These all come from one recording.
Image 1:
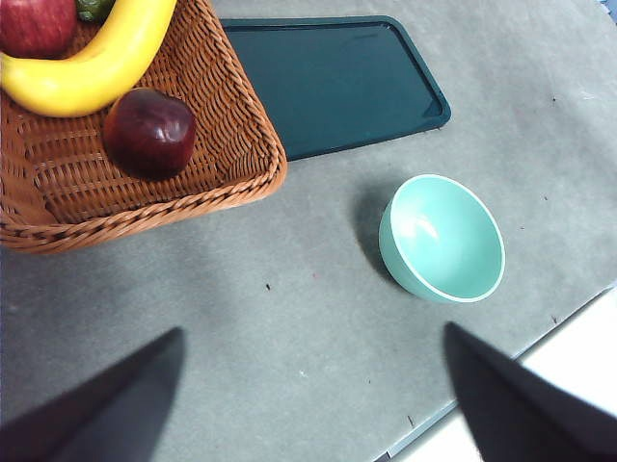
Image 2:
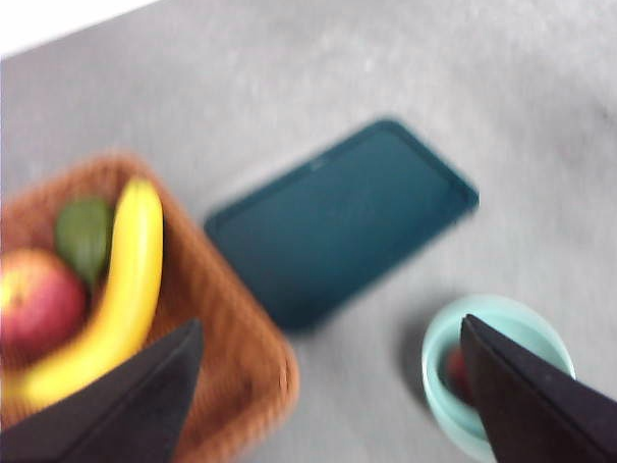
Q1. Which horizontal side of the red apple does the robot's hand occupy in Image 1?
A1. right

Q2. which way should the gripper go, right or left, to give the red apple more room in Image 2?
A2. left

